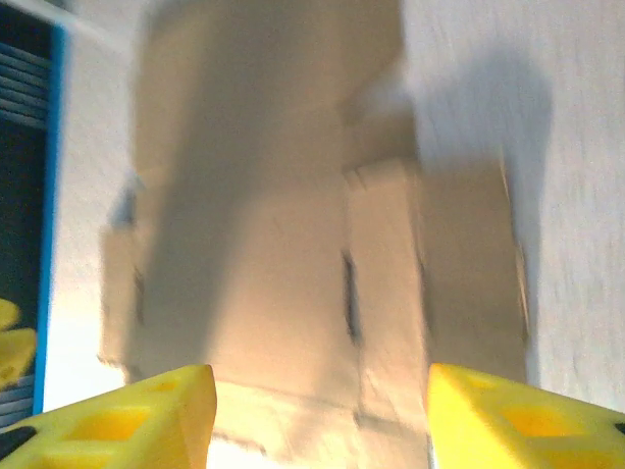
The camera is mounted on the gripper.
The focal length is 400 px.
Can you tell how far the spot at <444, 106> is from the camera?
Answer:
The distance from the camera to the spot at <444, 106> is 247mm.
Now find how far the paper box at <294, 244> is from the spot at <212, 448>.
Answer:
The Euclidean distance from the spot at <212, 448> to the paper box at <294, 244> measures 203mm.
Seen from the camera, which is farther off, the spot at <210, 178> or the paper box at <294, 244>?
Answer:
In terms of distance to the camera, between the spot at <210, 178> and the paper box at <294, 244> the larger belongs to the spot at <210, 178>.
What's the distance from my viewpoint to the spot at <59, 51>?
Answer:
From where the picture was taken, the spot at <59, 51> is about 710mm away.
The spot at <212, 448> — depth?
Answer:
Measured from the camera, the spot at <212, 448> is 355mm away.
